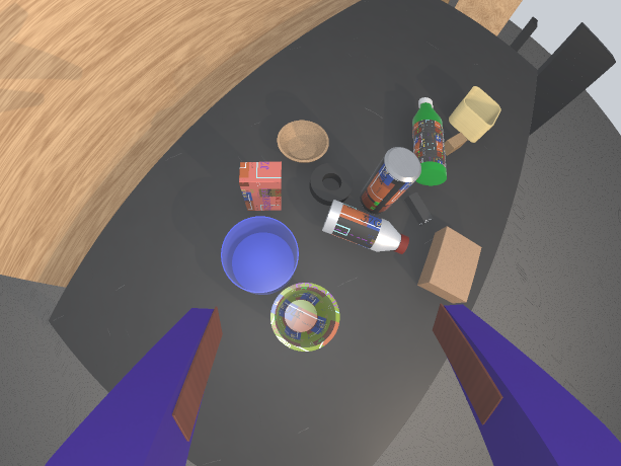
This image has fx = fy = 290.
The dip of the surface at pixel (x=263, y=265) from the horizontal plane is 0°.
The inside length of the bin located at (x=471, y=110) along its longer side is 9.3cm.
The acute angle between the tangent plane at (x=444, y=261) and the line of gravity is 90°.
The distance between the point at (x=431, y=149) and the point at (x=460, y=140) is 11.3cm.
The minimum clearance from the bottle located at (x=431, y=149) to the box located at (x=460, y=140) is 1.2cm.
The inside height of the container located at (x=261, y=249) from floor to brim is 7.0cm.
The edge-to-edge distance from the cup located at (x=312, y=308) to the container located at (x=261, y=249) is 0.7cm.
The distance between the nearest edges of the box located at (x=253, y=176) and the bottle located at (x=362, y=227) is 7.2cm.
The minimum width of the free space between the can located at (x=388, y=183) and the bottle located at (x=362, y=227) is 1.3cm.
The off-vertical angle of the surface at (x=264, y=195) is 0°.
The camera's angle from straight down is 17°.
